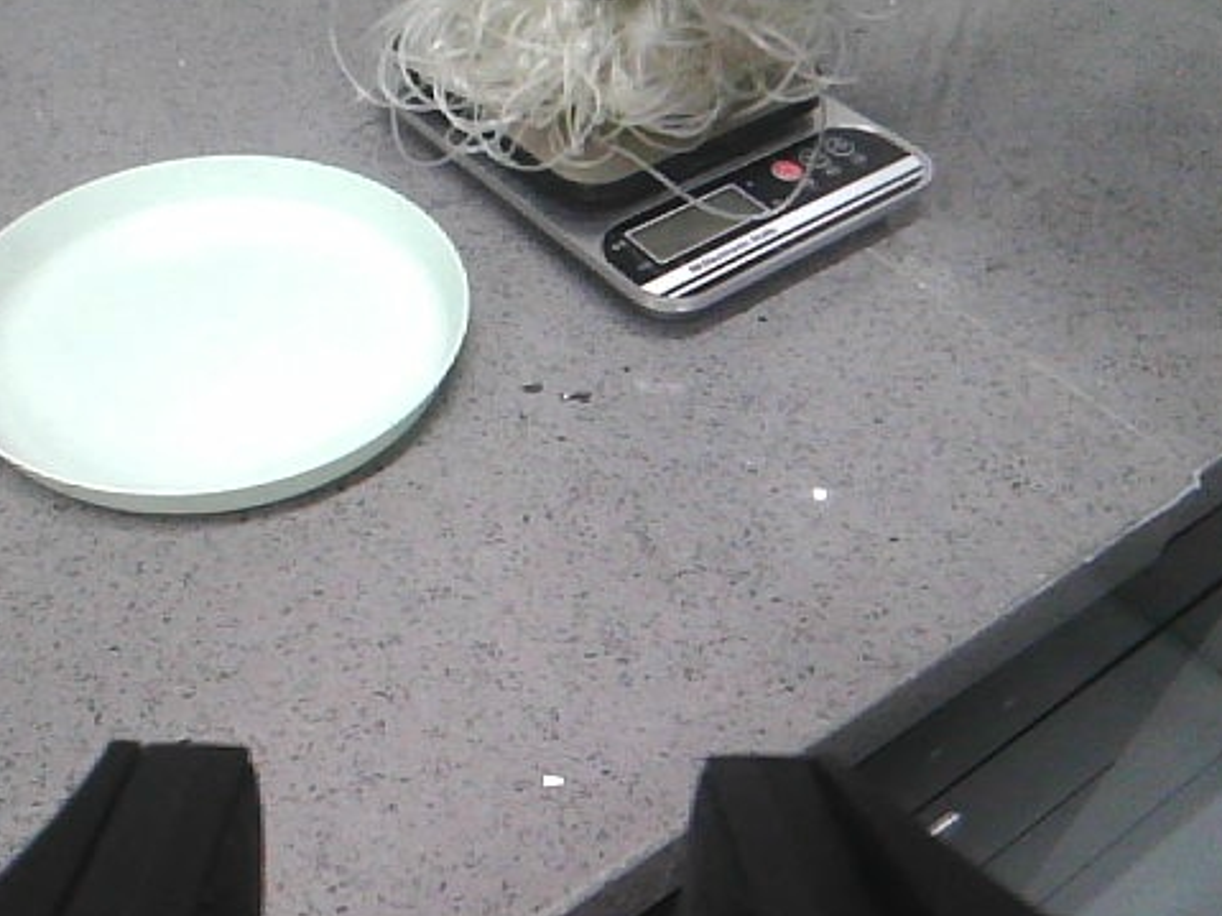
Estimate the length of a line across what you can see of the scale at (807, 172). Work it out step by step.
True size ≈ 15.1 cm
Opposite edges: (552, 238), (928, 179)
Apparent size = sqrt((928 - 552)^2 + (238 - 179)^2) = 381 px
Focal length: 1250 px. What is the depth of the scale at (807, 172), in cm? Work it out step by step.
Depth = focal length * true size / apparent size = 1250 * 15.1 / 381 = 49.5 cm
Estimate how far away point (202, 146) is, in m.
0.54
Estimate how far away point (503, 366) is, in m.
0.45
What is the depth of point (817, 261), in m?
0.49
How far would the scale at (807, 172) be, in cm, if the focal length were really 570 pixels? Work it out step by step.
Depth = focal length * true size / apparent size = 570 * 15.1 / 381 = 22.6 cm
